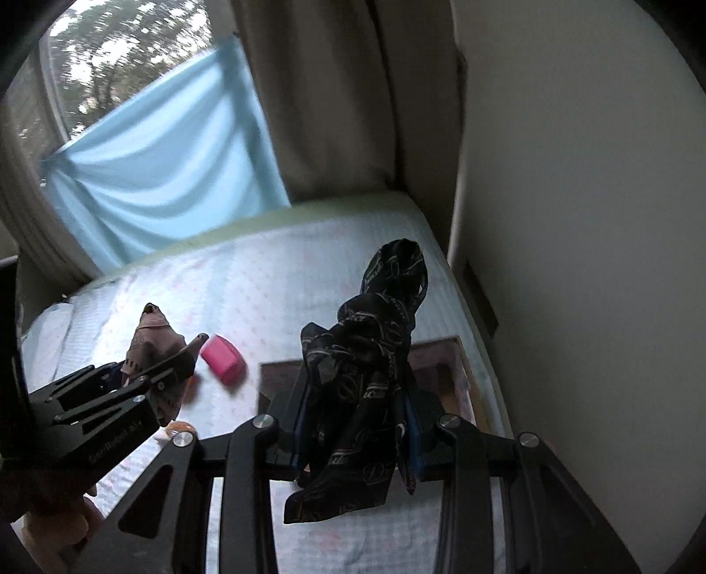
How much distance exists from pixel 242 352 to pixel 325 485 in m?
0.52

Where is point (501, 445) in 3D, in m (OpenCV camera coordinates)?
(0.047, 0.045, 0.066)

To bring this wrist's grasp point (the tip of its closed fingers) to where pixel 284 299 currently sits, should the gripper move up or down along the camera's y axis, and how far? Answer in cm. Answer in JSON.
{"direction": "up", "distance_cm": 4.0}

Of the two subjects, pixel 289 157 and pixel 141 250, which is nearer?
pixel 289 157

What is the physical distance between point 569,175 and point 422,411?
1.533ft

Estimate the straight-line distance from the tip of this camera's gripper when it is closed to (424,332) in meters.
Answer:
0.40

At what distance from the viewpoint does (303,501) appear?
79 millimetres

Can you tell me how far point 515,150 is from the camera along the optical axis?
0.43 metres

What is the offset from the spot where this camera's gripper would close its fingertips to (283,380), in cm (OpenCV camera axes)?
(-11.6, 9.6, 29.6)

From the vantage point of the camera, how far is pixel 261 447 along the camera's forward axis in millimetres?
68

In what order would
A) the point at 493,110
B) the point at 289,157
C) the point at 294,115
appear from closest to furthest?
the point at 493,110, the point at 294,115, the point at 289,157

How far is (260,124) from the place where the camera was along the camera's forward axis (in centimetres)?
78.1

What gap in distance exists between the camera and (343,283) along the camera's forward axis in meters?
0.61

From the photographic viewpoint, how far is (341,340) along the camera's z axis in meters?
0.10

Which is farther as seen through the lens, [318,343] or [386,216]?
[386,216]

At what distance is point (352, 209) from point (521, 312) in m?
0.54

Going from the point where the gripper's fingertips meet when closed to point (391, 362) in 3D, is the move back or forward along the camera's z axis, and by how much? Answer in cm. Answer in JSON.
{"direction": "back", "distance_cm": 3.4}

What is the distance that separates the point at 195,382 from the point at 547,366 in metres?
0.77

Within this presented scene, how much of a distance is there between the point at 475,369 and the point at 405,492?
242mm

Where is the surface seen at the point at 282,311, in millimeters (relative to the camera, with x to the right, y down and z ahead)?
(-156, 24, 589)

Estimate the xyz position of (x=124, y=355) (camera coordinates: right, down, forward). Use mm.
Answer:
(-680, 161, 580)

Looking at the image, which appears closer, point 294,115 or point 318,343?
point 318,343

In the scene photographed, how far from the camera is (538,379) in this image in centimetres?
49.6

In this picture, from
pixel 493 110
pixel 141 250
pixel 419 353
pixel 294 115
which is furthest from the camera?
pixel 141 250

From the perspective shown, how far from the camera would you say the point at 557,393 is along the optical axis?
16.50 inches

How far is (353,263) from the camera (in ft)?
2.10

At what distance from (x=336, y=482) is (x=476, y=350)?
0.44m
